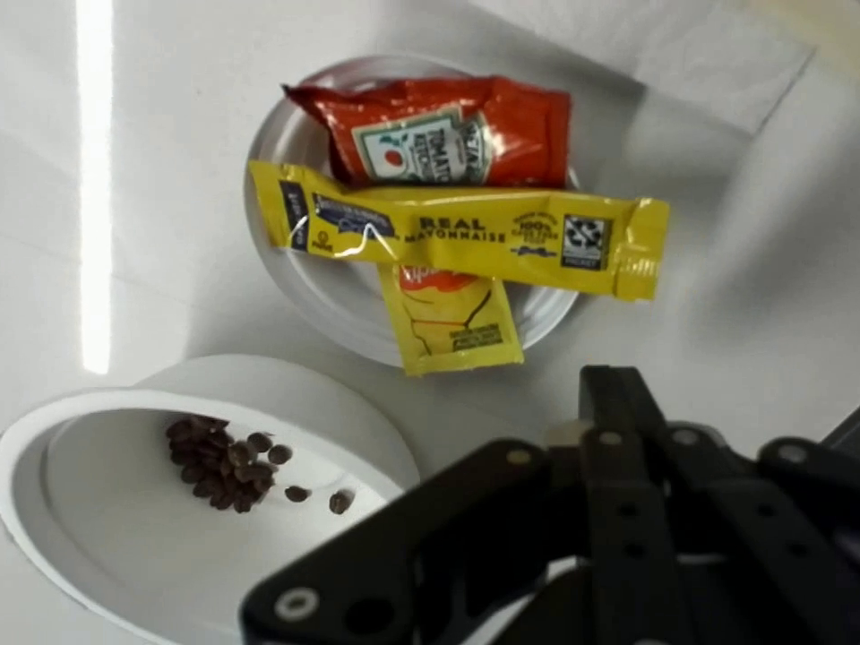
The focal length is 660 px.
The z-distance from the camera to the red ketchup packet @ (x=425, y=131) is 15.1 cm.
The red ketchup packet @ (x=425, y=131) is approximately 2.4 cm in width.
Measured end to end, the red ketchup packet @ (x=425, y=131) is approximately 5.5 cm.
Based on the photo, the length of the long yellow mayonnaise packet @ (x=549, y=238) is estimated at 10.4 cm.
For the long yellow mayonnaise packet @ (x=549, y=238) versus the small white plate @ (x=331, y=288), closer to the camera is the long yellow mayonnaise packet.
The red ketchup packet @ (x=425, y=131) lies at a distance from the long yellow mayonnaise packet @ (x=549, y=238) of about 3.9 cm.
